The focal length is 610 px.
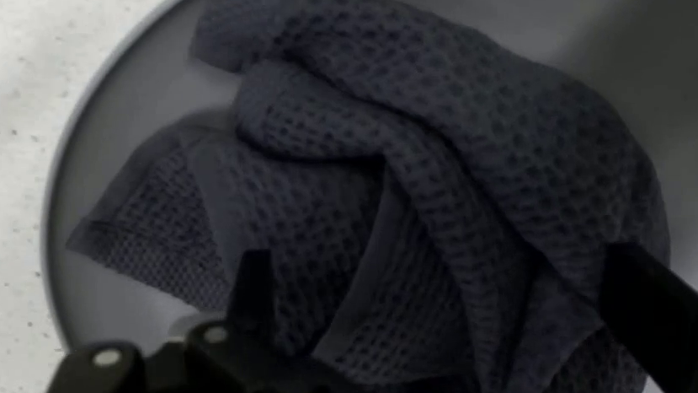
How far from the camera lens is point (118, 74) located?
17.7 centimetres

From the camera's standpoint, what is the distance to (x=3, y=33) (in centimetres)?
18.3

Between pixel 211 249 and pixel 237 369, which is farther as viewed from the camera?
pixel 211 249

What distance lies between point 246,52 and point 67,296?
0.381ft

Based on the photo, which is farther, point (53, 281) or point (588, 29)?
point (53, 281)

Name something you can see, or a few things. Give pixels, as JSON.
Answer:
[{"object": "cloth", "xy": [384, 191]}]

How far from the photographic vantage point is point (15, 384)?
10.11 inches

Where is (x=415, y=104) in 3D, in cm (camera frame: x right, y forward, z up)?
(1.7, 15.8, 2.3)

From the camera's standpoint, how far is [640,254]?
0.147 meters

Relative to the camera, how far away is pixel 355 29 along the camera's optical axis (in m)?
0.159

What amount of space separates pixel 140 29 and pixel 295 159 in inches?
2.18

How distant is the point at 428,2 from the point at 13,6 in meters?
0.122

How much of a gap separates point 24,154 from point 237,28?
9.3cm

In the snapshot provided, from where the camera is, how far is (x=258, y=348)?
0.105 m

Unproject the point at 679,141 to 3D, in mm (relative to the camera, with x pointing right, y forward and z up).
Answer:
(103, 196, 17)

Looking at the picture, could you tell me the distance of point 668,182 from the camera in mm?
203

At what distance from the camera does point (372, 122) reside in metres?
0.160

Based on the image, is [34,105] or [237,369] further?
[34,105]
